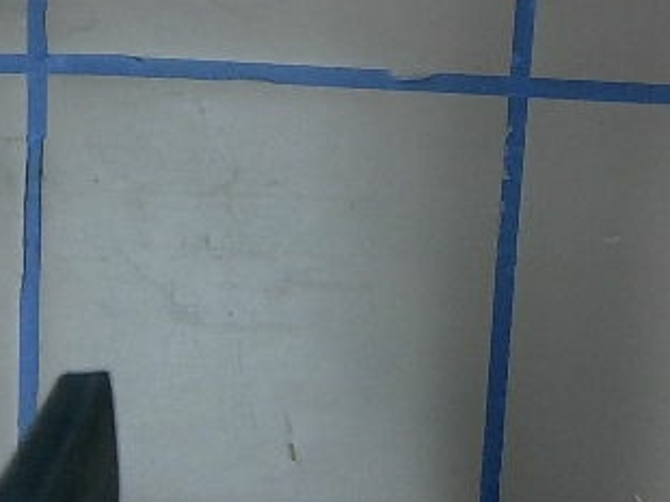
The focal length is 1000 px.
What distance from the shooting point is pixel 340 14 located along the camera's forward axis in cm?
47.9

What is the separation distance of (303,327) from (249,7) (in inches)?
6.32

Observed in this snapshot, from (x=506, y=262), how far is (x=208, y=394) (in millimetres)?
163

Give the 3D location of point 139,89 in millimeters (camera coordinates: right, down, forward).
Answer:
(-96, -79, 488)

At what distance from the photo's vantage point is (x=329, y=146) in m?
0.490

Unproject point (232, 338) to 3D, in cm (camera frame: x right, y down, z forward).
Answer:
(-5.1, 4.3, 50.6)

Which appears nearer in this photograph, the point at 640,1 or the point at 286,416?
the point at 640,1

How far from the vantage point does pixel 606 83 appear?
48.1cm

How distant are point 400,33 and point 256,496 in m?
0.242

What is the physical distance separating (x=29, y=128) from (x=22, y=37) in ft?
0.147

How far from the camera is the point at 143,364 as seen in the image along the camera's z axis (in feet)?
1.672

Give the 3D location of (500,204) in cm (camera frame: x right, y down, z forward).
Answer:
(8.1, -2.3, 49.2)

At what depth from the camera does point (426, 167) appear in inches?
19.30

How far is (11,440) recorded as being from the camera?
0.517m

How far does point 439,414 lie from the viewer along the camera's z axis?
0.509 meters

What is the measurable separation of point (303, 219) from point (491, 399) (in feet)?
0.424

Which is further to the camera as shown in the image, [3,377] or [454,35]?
[3,377]

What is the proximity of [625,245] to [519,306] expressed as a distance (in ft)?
0.196

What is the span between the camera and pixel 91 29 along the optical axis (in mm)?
483

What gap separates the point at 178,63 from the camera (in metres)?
0.485
